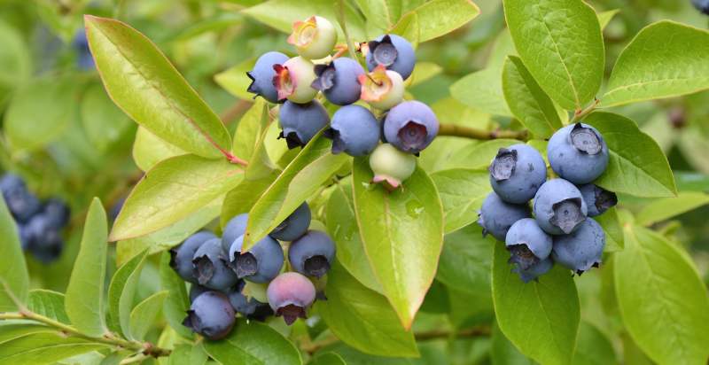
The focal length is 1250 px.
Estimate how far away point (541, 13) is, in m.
0.347
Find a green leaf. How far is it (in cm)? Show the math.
Pixel: (400, 236)
Edge pixels: (364, 158), (410, 326)
Size in the image = √((410 - 364)² + (326 - 158)²) = 174 px
Physical size ≈ 4.5 cm
Distance = focal length × physical size / size in the image = 1250 × 4.5 / 174 = 32.3 cm
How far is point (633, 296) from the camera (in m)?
0.401
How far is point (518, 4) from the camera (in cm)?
34.6
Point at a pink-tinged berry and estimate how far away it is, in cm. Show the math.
Pixel: (291, 296)
Edge pixels: (285, 322), (295, 273)
Size in the image = √((295 - 285)² + (322 - 273)²) = 50 px
Physical size ≈ 1.4 cm
Distance = focal length × physical size / size in the image = 1250 × 1.4 / 50 = 35.0 cm
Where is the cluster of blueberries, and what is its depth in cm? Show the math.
Pixel: (346, 92)
Edge pixels: (266, 53), (429, 143)
Size in the image = √((429 - 266)² + (143 - 53)²) = 186 px
Physical size ≈ 4.8 cm
Distance = focal length × physical size / size in the image = 1250 × 4.8 / 186 = 32.3 cm
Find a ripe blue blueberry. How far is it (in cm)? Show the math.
Pixel: (578, 153)
Edge pixels: (551, 135), (604, 170)
Size in the image = √((604 - 551)² + (170 - 135)²) = 64 px
Physical size ≈ 1.6 cm
Distance = focal length × physical size / size in the image = 1250 × 1.6 / 64 = 31.2 cm
